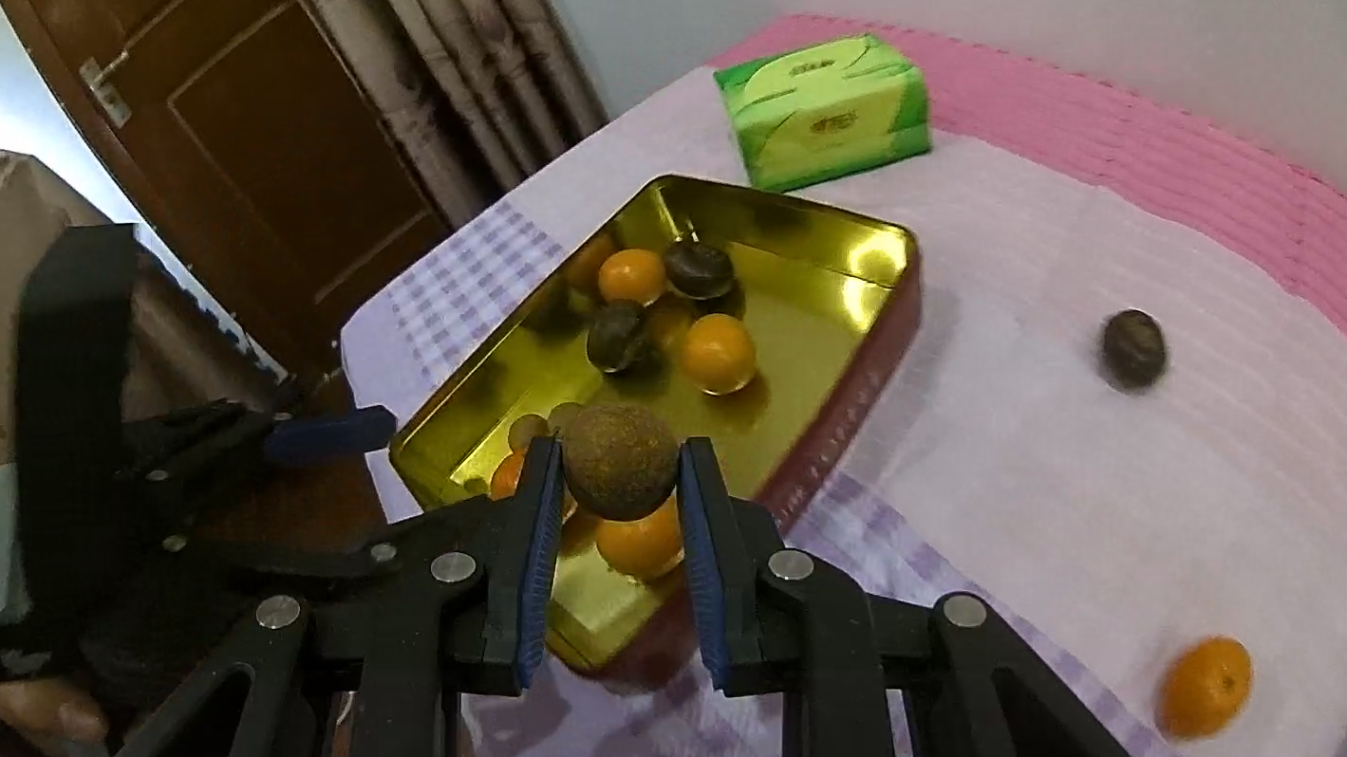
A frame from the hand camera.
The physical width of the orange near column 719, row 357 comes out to 1.4 inches.
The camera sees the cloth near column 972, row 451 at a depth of 8.3 inches.
